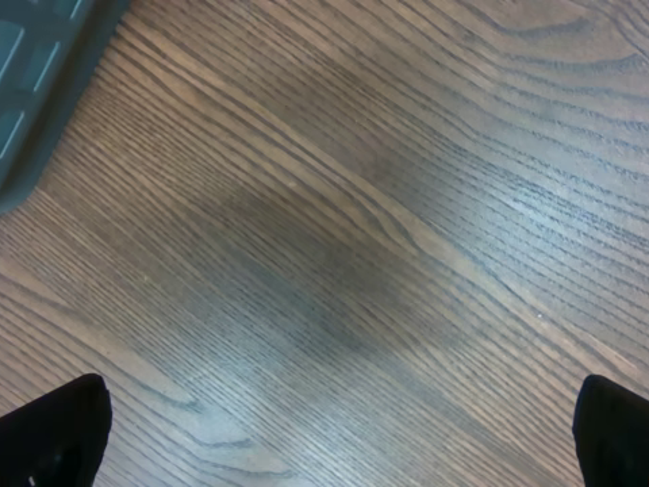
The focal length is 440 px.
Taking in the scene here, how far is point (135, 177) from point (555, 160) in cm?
22.4

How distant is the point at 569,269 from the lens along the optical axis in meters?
0.222

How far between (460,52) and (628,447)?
19.3 cm

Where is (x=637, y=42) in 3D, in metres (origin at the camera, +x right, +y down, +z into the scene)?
(0.150, -0.096, 0.204)

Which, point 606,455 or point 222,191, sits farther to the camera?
point 222,191

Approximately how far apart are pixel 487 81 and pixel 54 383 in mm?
305

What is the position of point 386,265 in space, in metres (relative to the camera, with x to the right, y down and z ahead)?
(0.033, 0.012, 0.235)

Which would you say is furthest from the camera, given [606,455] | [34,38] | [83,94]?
[83,94]

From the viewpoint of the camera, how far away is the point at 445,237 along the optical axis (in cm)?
22.9

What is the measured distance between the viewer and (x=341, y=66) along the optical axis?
0.739 ft

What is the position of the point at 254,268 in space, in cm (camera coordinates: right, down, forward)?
(-3.8, 1.4, 24.5)

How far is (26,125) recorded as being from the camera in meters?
0.208

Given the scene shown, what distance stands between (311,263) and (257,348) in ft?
0.193

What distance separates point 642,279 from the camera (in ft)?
0.713

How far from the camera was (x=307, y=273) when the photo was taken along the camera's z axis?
0.791 ft

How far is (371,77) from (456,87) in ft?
0.142

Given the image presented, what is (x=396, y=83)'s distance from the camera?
0.222m

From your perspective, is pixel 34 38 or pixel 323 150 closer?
pixel 34 38

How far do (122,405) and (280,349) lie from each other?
0.107 meters

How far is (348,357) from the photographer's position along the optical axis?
24.4 centimetres

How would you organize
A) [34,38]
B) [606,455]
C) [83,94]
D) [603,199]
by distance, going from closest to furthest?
[606,455] → [34,38] → [603,199] → [83,94]

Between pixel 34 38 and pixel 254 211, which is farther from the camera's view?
pixel 254 211

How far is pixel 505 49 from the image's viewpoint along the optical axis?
213 mm
